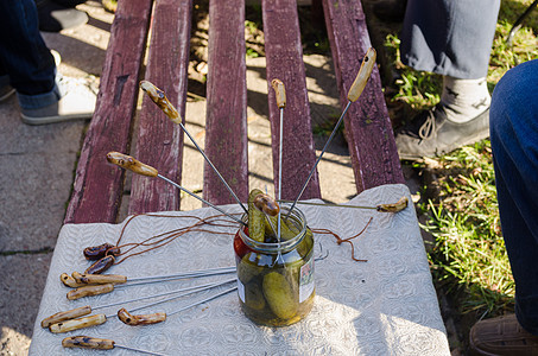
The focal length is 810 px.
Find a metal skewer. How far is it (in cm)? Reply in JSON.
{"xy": [99, 319], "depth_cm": 111.2}
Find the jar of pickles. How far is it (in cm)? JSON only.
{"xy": [276, 271], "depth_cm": 101.9}
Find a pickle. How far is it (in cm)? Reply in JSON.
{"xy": [255, 218], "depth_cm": 100.2}
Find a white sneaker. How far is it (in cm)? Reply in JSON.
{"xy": [65, 105], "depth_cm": 209.7}
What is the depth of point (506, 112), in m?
1.174
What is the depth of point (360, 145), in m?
1.396
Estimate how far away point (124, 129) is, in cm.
145.4
